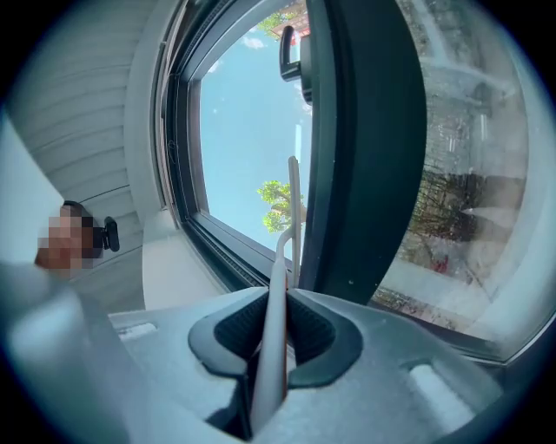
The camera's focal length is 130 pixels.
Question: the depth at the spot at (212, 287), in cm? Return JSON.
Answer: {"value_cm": 32.4}

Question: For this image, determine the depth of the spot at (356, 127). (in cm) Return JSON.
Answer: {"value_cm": 7.9}

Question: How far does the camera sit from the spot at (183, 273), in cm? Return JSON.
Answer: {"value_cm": 36.2}

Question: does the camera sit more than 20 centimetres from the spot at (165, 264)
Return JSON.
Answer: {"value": true}

